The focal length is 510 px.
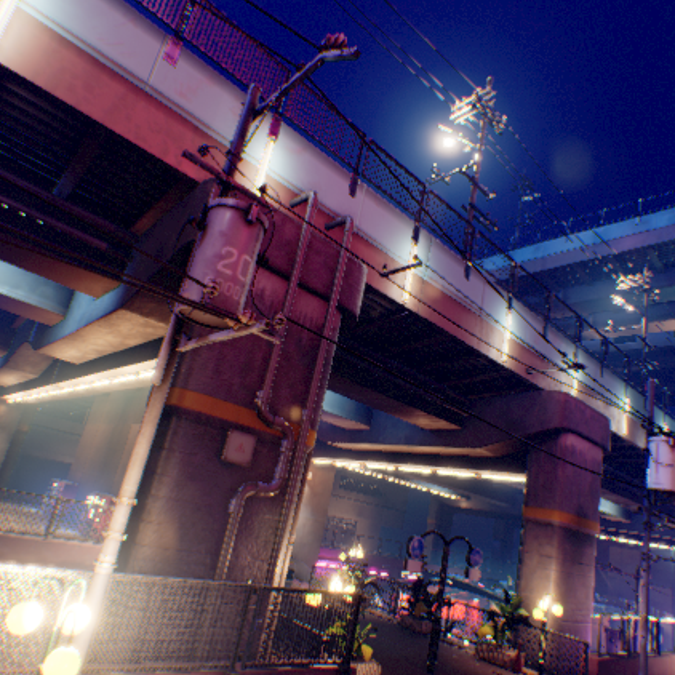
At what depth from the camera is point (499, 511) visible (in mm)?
52393

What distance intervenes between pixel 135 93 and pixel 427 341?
408 inches

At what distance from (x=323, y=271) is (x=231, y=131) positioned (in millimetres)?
3558

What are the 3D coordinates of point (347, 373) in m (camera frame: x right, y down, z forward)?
(0.38, 1.24, 17.19)

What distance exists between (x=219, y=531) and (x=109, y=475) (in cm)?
2184

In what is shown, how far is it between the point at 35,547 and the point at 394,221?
46.6ft

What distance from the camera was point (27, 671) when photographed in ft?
19.1

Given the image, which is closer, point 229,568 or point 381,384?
point 229,568

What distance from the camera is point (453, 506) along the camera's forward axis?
58553mm

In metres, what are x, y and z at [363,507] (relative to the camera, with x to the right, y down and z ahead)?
(3.59, 22.66, 66.77)

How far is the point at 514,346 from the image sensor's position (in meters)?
17.7

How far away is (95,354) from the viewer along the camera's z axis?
1750 cm

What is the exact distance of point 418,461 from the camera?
23668mm

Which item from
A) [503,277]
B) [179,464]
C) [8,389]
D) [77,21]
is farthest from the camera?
[503,277]

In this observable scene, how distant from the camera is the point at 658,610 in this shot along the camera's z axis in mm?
45951

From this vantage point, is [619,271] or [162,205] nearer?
[162,205]

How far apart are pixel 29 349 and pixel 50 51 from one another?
1697 cm

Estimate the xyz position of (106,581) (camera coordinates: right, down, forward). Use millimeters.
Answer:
(-2871, 3050, 6354)

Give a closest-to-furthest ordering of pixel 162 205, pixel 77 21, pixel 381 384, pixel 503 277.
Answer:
pixel 77 21, pixel 162 205, pixel 381 384, pixel 503 277

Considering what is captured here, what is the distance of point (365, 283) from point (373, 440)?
12.6 metres

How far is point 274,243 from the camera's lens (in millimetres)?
10690

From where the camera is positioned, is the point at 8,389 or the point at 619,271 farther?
the point at 619,271

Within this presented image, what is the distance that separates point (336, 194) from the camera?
516 inches
